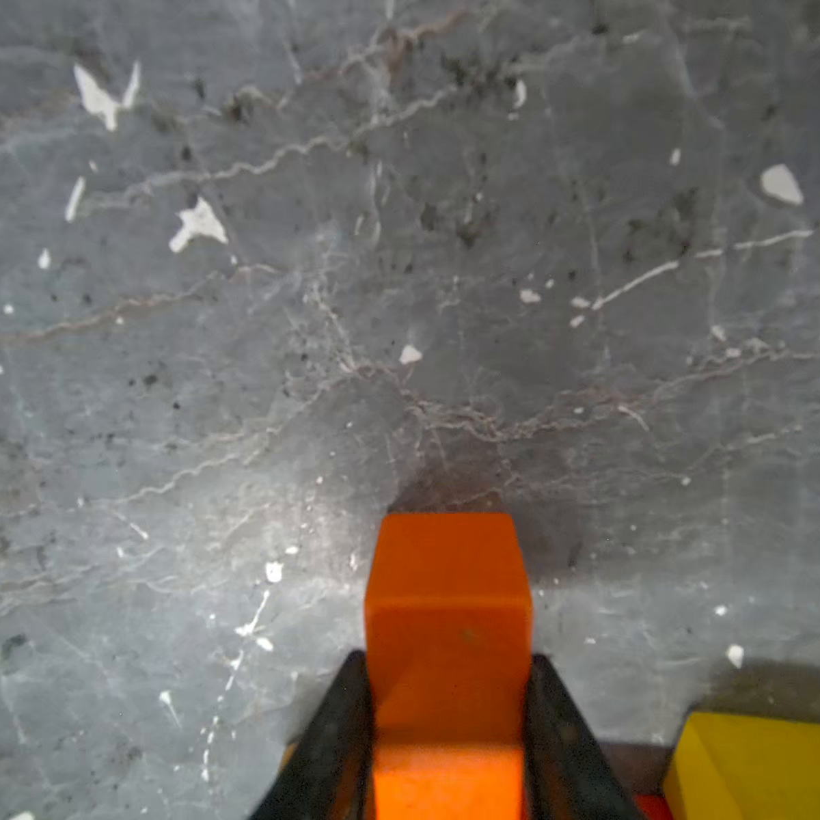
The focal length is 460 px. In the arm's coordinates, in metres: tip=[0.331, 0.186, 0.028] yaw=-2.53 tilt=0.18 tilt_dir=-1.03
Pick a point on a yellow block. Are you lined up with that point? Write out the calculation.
Yellow block: pixel (749, 767)
Spot straight below the gripper: (462, 673)
Offset right in the picture: about 0.071 m
Offset up in the picture: about -0.034 m
Picture right, in the arm's axes = (cos(yaw), sin(yaw)) = (cos(-2.53), sin(-2.53)) = (-0.819, -0.574)
Picture up, in the arm's axes = (-sin(yaw), cos(yaw)) = (0.574, -0.819)
Move = offset right * picture right + offset up * picture up = 0.071 * (-0.819, -0.574) + (-0.034) * (0.574, -0.819) = (-0.078, -0.013) m
New position = tip + move = (0.331, 0.186) + (-0.078, -0.013) = (0.253, 0.173) m
Distance to move = sqrt((-0.078)^2 + (-0.013)^2) = 0.079 m
Lined up (within 0.02 m)? 0.079 >= 0.02, so no
